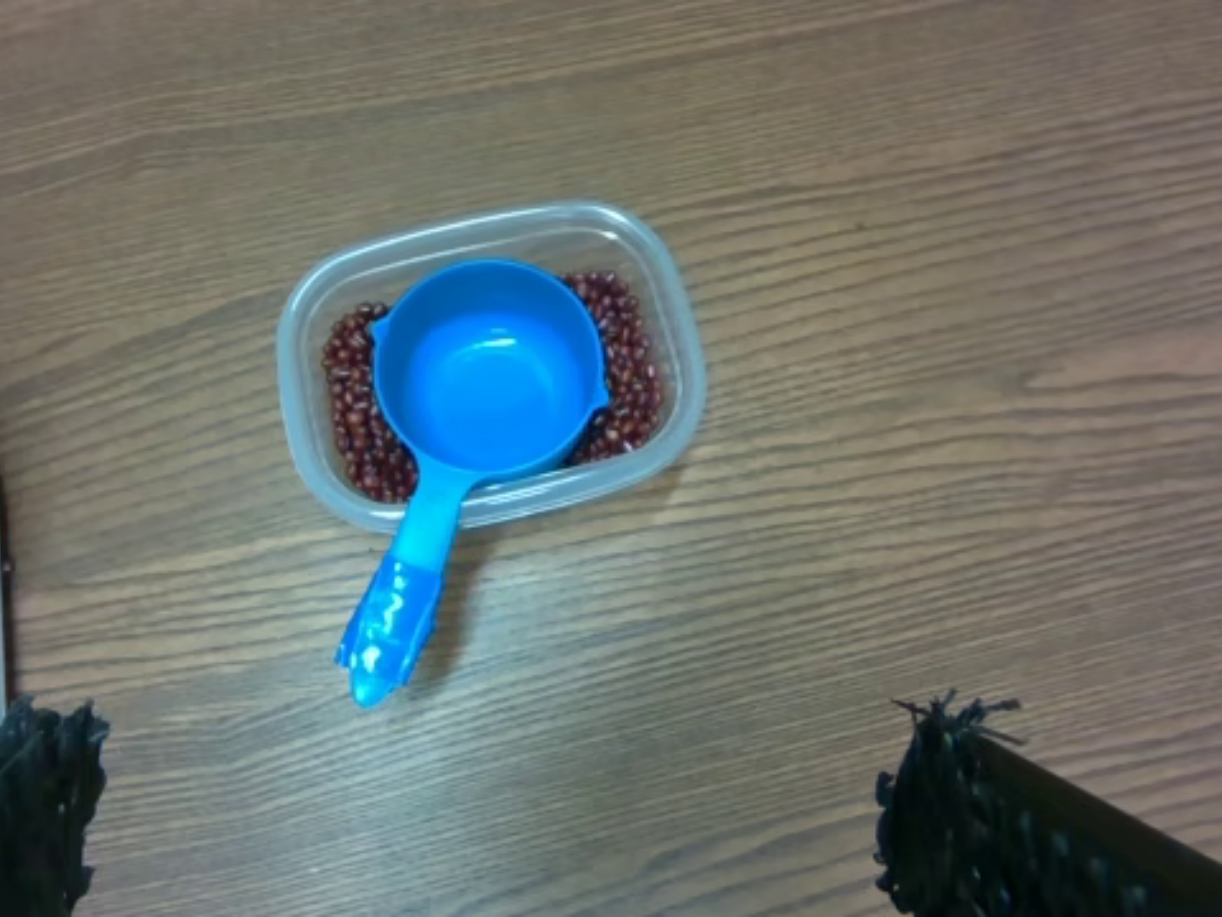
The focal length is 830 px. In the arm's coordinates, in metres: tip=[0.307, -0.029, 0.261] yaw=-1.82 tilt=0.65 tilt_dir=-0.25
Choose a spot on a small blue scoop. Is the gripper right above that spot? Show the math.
Small blue scoop: pixel (492, 390)
Where the gripper would land: (507, 675)
Offset right in the picture ≈ -0.008 m
Offset up in the picture ≈ 0.122 m
Picture right, in the arm's axes = (cos(yaw), sin(yaw)) = (cos(-1.82), sin(-1.82)) = (-0.247, -0.969)
Picture up, in the arm's axes = (-sin(yaw), cos(yaw)) = (0.969, -0.247)
Move = offset right × picture right + offset up × picture up = -0.008 × (-0.247, -0.969) + 0.122 × (0.969, -0.247) = (0.120, -0.022) m
New position = tip + move = (0.307, -0.029) + (0.120, -0.022) = (0.427, -0.051) m
Length of the move = √(0.120² + (-0.022)²) = 0.122 m
Lined up (within 0.02 m)? 0.122 ≥ 0.02, so no
